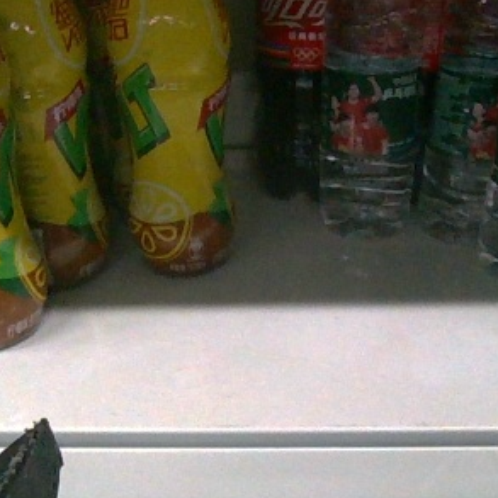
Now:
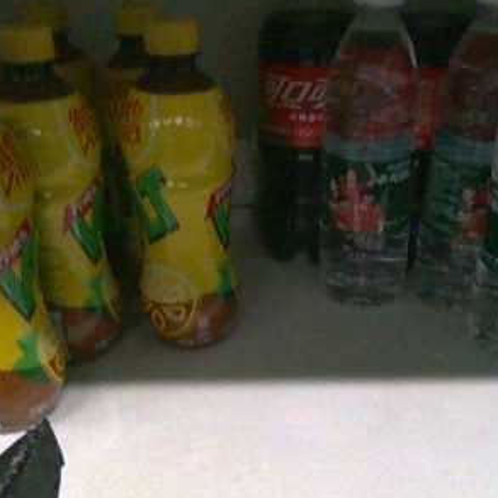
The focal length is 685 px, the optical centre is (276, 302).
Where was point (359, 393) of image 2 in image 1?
[362, 317]
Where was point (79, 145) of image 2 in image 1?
[61, 41]
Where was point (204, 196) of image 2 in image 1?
[197, 101]
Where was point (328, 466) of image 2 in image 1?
[329, 384]
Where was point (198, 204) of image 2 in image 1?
[190, 110]
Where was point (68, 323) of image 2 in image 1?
[51, 243]
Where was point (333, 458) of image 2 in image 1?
[335, 376]
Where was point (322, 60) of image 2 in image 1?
out of view
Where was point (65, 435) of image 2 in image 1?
[45, 355]
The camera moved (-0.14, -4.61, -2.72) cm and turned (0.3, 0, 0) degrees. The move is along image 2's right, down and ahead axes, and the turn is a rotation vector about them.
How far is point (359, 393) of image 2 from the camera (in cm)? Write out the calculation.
Same point in image 1: (362, 317)
Lens distortion: small
Without the rotation = (362, 317) rotated by (-0.3, 0, 0) degrees = (362, 321)
Shift in y = 321 − 393 = -72 px
Pixels from centre = 321 − 302 = 19 px
Depth = (focal length × move down − pixels from centre × move ahead) / shift = (685 × (-4.61) − 19 × (-2.72)) / (-72) = (-3157.85 − (-51.68)) / (-72) = -3106.17 / (-72) = 43.1 cm
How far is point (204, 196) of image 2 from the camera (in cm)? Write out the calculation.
Same point in image 1: (197, 101)
Lens distortion: small
Without the rotation = (197, 101) rotated by (-0.3, 0, 0) degrees = (197, 105)
Shift in y = 105 − 196 = -91 px
Pixels from centre = 105 − 302 = -197 px
Depth = (focal length × move down − pixels from centre × move ahead) / shift = (685 × (-4.61) − (-197) × (-2.72)) / (-91) = (-3157.85 − 535.84) / (-91) = -3693.69 / (-91) = 40.6 cm
